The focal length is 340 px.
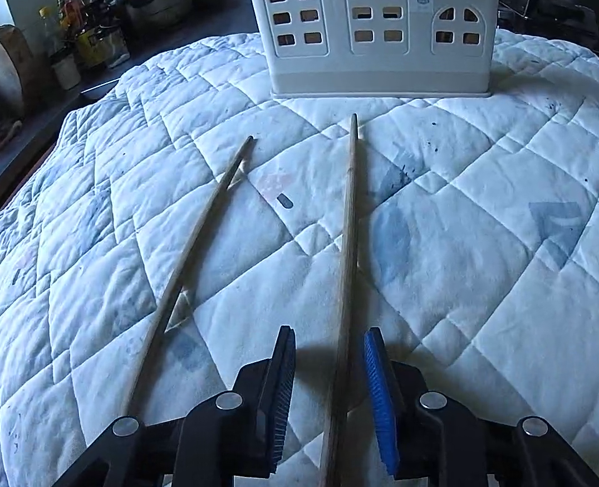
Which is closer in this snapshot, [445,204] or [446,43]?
[445,204]

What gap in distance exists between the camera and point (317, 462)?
10.4 cm

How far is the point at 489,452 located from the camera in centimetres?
5.8

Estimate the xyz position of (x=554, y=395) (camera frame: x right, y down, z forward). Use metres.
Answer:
(0.099, 0.060, 0.097)

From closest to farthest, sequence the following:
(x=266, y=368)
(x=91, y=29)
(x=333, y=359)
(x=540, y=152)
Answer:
(x=266, y=368)
(x=333, y=359)
(x=540, y=152)
(x=91, y=29)

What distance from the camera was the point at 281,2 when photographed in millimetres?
212

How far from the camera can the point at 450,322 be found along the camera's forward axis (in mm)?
129

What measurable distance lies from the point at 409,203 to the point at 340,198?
1.46 inches

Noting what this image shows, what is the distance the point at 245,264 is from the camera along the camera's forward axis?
16.7 cm

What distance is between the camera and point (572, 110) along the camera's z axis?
213 millimetres

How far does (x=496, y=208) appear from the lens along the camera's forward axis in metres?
0.162

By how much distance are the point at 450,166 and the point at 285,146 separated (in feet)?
0.358

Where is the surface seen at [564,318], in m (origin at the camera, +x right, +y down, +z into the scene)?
(0.116, 0.033, 0.116)

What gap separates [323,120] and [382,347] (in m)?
0.186

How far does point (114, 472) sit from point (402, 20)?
28.2 cm

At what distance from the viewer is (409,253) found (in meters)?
0.154

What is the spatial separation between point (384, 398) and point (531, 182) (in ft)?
0.551

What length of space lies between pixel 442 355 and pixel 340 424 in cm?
4.8

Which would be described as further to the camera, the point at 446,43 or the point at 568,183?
the point at 446,43

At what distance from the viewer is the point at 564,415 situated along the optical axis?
90 millimetres

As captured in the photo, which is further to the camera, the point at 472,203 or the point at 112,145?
the point at 112,145

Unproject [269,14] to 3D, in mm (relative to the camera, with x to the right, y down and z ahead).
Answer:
(-27, -177, 223)

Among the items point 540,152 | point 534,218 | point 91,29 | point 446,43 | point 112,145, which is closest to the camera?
point 534,218
